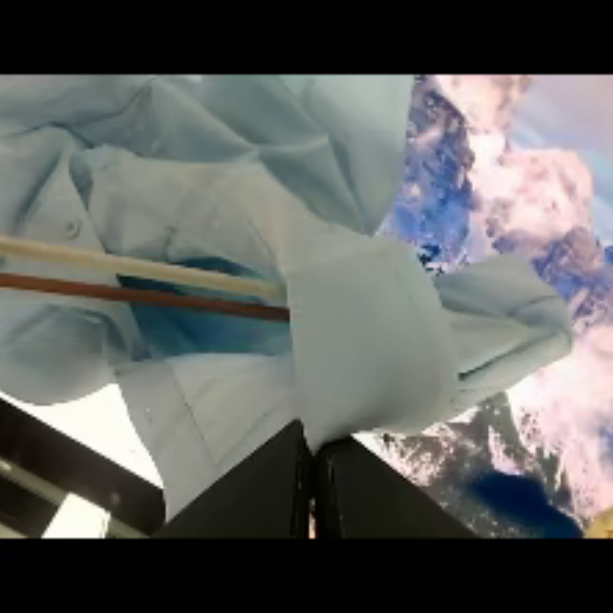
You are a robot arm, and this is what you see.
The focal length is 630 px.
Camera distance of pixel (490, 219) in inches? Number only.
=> 24.7
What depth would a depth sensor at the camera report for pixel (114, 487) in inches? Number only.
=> 20.0
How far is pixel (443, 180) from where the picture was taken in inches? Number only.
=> 24.0
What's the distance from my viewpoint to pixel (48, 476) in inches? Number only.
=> 19.4
